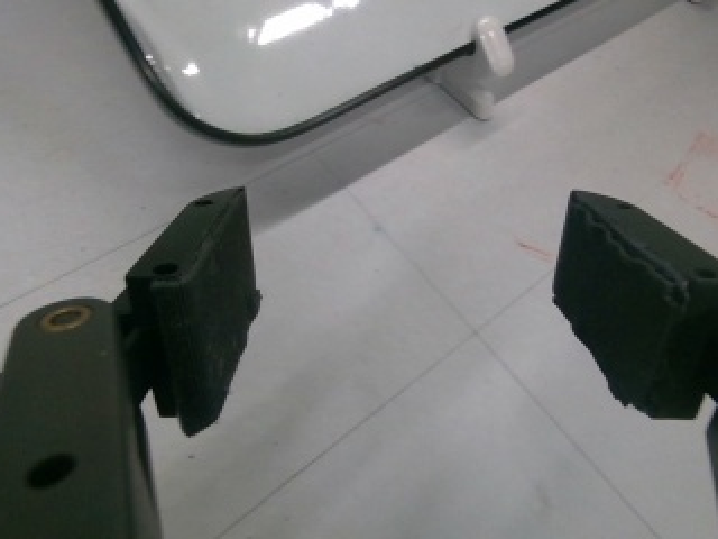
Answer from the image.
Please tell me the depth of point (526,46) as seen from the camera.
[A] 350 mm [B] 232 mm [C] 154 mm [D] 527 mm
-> B
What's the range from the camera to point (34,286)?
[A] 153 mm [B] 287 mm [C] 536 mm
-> A
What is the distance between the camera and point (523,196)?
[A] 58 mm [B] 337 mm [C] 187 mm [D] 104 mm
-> C
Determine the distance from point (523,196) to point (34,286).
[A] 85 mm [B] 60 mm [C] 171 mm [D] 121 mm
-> C
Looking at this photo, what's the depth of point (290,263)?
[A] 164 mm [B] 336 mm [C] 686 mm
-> A
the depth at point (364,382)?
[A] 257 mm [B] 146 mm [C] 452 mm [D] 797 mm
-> B
